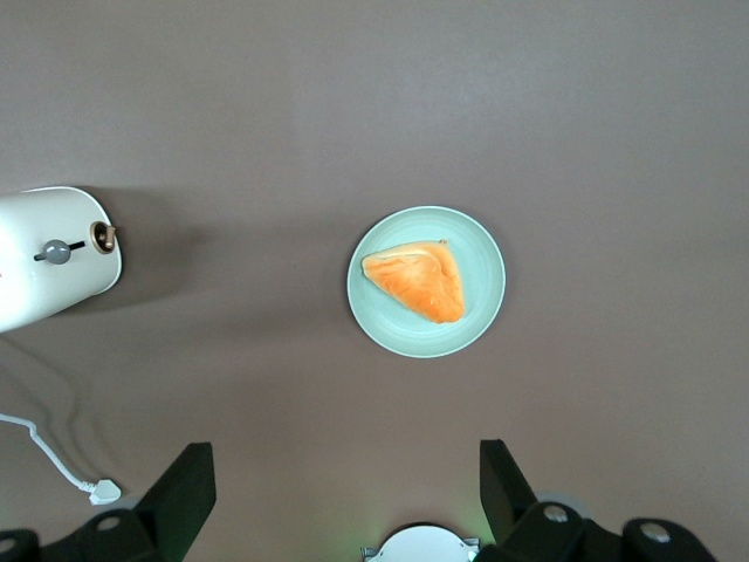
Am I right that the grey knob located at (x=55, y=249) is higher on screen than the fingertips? yes
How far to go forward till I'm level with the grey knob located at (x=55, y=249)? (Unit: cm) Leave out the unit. 28.0
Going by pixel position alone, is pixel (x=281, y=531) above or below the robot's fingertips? below
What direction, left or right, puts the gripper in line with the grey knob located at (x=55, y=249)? left
